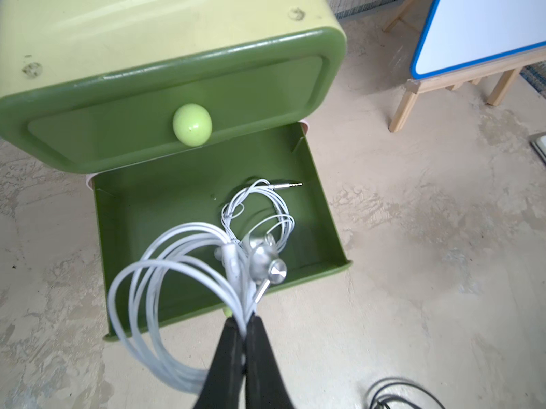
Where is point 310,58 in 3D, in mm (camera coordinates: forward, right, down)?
(124, 20, -74)

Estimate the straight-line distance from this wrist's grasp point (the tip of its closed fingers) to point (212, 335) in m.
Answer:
0.20

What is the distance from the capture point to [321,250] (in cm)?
22.9

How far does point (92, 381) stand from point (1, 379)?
0.10 m

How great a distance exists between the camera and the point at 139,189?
21.4 centimetres

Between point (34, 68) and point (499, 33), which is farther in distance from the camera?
point (499, 33)

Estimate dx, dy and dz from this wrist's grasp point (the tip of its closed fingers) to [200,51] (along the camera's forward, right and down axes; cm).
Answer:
(0.6, -2.2, -11.5)

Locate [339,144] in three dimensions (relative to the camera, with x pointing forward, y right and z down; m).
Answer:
(0.365, 0.099, -0.087)

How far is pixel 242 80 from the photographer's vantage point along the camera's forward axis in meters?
0.12

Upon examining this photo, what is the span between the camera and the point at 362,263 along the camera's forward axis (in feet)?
1.03

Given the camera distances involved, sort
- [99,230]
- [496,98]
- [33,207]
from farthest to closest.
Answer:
[496,98]
[33,207]
[99,230]

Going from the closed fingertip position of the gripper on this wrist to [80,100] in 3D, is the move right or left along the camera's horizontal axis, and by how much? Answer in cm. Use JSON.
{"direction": "left", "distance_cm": 7.7}

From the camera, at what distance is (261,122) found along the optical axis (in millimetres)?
157

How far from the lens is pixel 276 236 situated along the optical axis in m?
0.23

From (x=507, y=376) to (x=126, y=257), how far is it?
0.43 m

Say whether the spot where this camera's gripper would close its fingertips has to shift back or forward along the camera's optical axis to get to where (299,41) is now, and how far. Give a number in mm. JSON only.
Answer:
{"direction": "forward", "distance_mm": 19}

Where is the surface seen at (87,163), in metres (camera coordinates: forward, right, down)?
(0.130, -0.116, -0.025)

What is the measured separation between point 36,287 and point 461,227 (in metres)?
0.56

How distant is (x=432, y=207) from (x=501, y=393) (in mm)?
202

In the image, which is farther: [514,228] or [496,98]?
[496,98]

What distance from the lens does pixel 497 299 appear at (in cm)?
32.2

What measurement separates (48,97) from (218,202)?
0.15m

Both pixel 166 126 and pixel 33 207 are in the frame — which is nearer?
pixel 166 126

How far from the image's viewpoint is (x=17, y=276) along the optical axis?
0.25 meters

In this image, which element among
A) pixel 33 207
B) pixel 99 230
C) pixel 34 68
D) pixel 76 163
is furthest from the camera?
pixel 33 207

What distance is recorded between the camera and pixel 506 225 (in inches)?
13.96

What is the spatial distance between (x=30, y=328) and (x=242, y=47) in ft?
1.21
